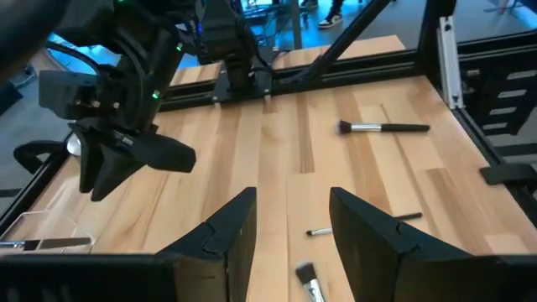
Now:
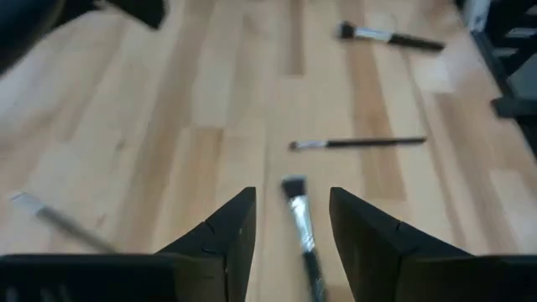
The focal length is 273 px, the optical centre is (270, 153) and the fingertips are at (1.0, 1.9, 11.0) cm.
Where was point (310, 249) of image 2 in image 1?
out of view
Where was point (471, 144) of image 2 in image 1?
[465, 212]
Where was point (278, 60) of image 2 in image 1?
[292, 161]
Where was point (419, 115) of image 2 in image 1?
[415, 192]
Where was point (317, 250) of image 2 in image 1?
out of view
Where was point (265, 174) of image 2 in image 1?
[287, 261]
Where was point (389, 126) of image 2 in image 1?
[389, 206]
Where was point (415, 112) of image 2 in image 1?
[411, 190]
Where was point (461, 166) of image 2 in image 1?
[457, 234]
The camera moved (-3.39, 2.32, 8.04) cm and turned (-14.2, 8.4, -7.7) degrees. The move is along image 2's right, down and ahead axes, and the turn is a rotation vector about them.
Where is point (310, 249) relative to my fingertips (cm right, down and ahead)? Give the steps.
Match in image 1: out of view, so can't triangulate
Depth ≈ 22.5 cm
Right of the camera = (x - centre x) × depth / focal length = (310 - 270) × 22.5 / 273 = 3.3 cm
Down from the camera = (y - centre y) × depth / focal length = (249 - 153) × 22.5 / 273 = 7.9 cm
From the fingertips = (right, down, depth) - fingertips = (3.3, 7.9, 22.5) - (1.0, 1.9, 11.0) = (2.3, 6.0, 11.5) cm
Between the fingers? no
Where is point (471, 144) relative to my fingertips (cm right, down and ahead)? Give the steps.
Match in image 1: (465, 212)
Lens distortion: small
With the camera's turn undone = (465, 212) rotated by (14.2, -8.4, 7.7) degrees = (401, 162)
Parallax in x = 401 - 471 = -70 px
Pixels from centre = 401 - 270 = 131 px
Depth = (focal length × move right - pixels from centre × move ahead) / parallax = (273 × (-3.39) - 131 × 8.04) / (-70) = (-925.47 - 1053.24) / (-70) = -1978.71 / (-70) = 28.3 cm
Right of the camera ≈ 21.1 cm
Down from the camera ≈ -0.9 cm
From the fingertips = (right, down, depth) - fingertips = (21.1, -0.9, 28.3) - (1.0, 1.9, 11.0) = (20.1, -2.8, 17.3) cm
Between the fingers? no
